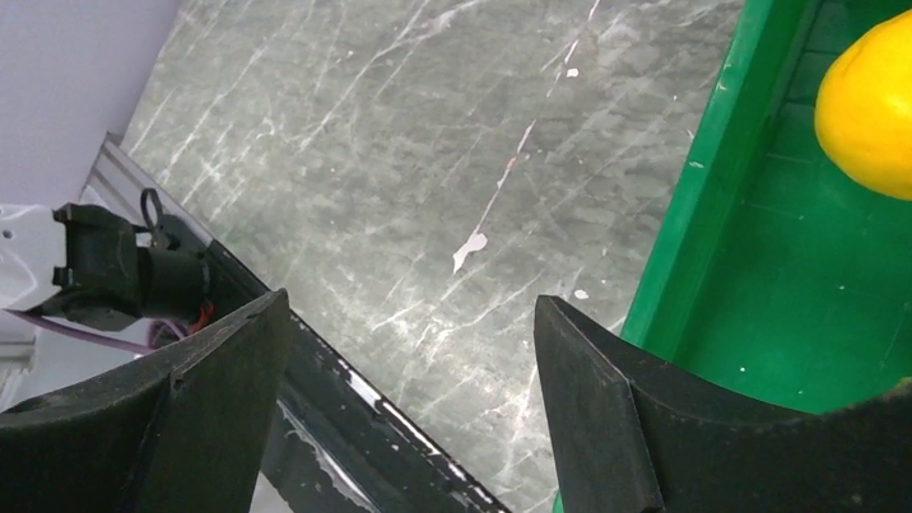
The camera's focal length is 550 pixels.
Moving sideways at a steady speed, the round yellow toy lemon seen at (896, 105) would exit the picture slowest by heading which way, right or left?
left

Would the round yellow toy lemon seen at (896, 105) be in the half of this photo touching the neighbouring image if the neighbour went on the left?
no

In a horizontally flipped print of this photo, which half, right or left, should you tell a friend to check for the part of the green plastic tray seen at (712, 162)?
left

